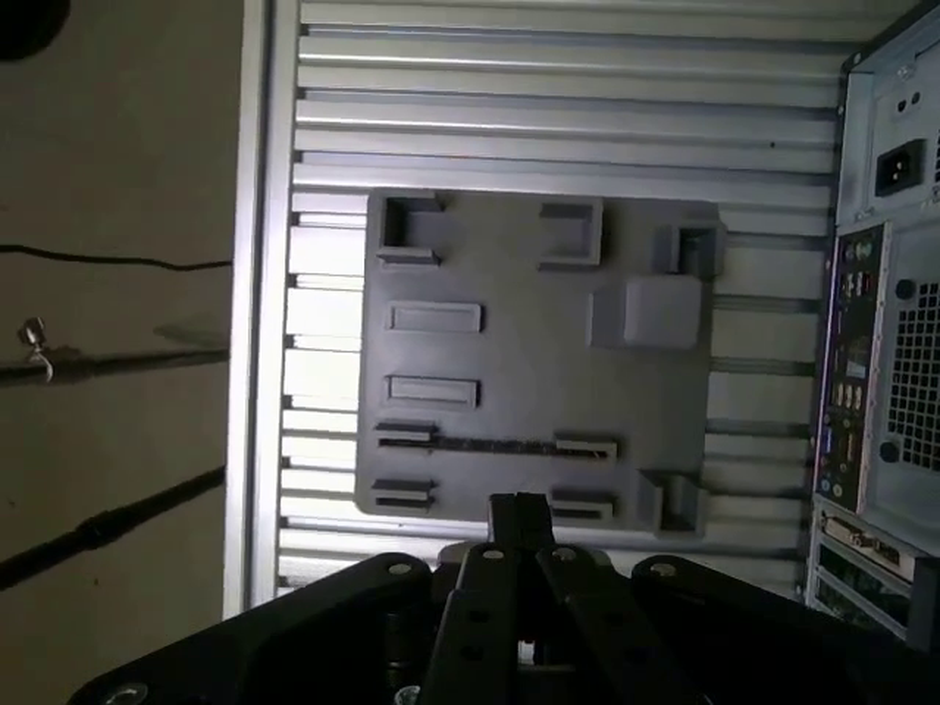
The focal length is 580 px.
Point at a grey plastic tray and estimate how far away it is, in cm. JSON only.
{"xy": [536, 326], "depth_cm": 35.9}
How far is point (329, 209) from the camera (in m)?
0.370
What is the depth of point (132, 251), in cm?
117.1
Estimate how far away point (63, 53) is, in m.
1.160
